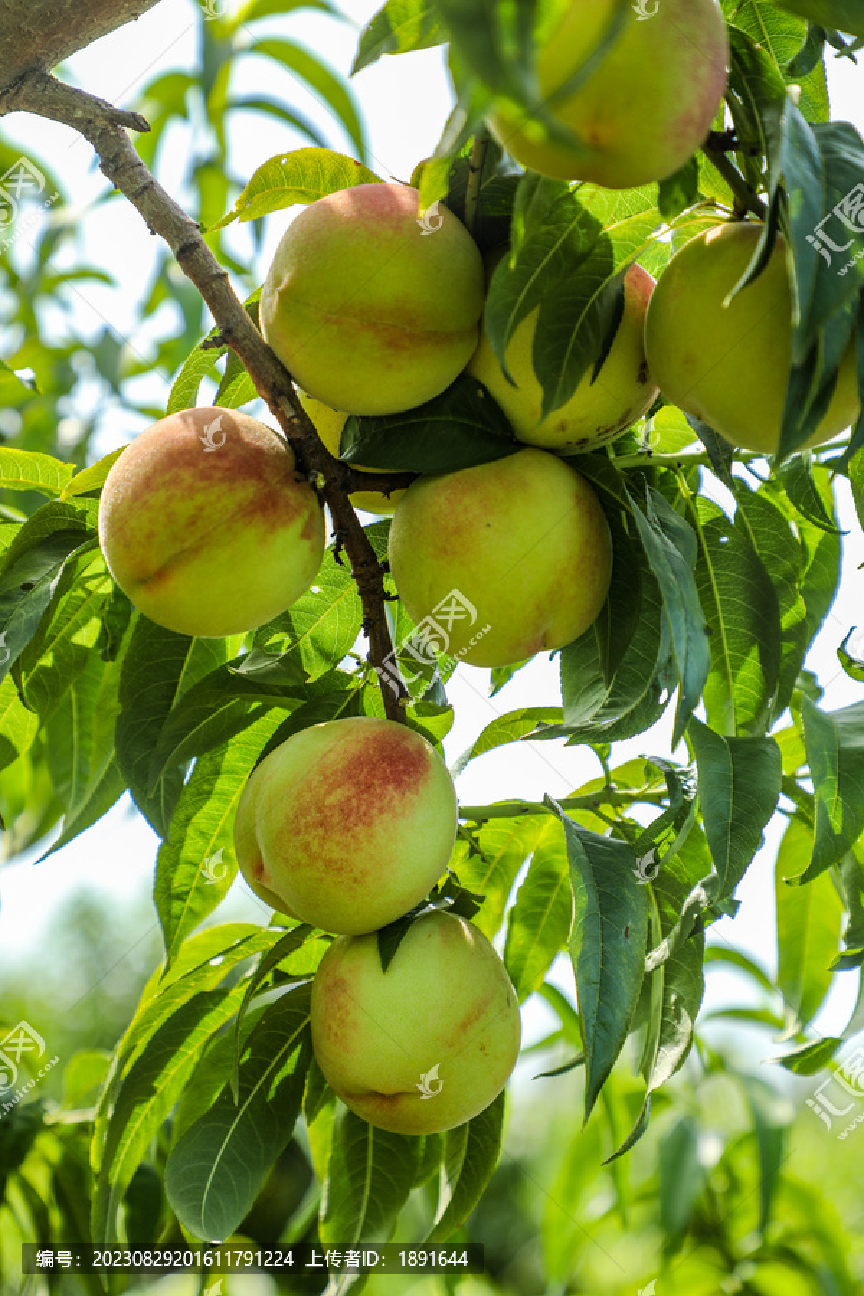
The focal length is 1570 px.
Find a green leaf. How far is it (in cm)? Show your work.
Pixel: (604, 943)
Endpoints: (586, 1119), (601, 837)
Span in pixels = √((601 - 586)² + (1119 - 837)²) = 282 px
Real span ≈ 8.5 cm
Distance = focal length · real span / span in pixels = 1570 · 8.5 / 282 = 47.3 cm
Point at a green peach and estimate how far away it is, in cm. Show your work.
Pixel: (209, 522)
Endpoints: (151, 426), (267, 619)
Span in pixels = √((267 - 151)² + (619 - 426)²) = 225 px
Real span ≈ 7.0 cm
Distance = focal length · real span / span in pixels = 1570 · 7.0 / 225 = 48.8 cm
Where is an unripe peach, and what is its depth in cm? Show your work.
Pixel: (373, 300)
Endpoints: (362, 412), (385, 185)
Span in pixels = √((385 - 362)² + (412 - 185)²) = 228 px
Real span ≈ 6.8 cm
Distance = focal length · real span / span in pixels = 1570 · 6.8 / 228 = 46.8 cm
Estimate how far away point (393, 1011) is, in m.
0.507
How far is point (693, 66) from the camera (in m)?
0.399
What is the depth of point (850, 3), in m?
0.411
